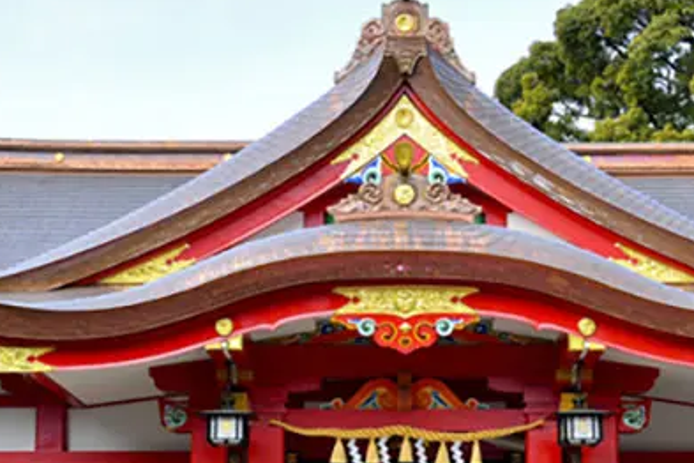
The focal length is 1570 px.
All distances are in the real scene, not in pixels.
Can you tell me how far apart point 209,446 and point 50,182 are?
575 cm

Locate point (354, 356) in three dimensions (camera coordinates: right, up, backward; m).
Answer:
(0.06, -1.13, -14.24)

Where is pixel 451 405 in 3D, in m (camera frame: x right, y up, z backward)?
(0.94, -1.57, -14.17)

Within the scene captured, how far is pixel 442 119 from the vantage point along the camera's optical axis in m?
14.7

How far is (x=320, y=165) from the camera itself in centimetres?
1471

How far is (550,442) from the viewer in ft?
45.9

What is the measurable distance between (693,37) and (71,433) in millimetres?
18021

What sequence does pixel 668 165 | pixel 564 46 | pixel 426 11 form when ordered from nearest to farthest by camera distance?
pixel 426 11 → pixel 668 165 → pixel 564 46

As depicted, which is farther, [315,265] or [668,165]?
[668,165]

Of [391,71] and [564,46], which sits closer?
[391,71]

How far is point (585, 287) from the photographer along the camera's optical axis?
515 inches

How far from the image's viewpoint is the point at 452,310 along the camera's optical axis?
13.3 m

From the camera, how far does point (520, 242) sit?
13.3 meters

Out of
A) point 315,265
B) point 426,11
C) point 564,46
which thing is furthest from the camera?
point 564,46

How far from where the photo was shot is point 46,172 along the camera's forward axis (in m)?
19.2

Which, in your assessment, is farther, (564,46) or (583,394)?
(564,46)

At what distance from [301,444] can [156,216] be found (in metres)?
2.68

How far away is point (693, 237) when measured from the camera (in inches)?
575

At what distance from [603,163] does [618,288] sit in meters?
6.20

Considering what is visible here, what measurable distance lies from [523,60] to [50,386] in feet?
63.4

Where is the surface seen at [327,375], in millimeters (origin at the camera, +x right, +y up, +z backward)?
(-176, -1305, -14257)

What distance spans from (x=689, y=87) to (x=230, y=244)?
16.9 metres

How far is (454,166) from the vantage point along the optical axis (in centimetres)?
1476
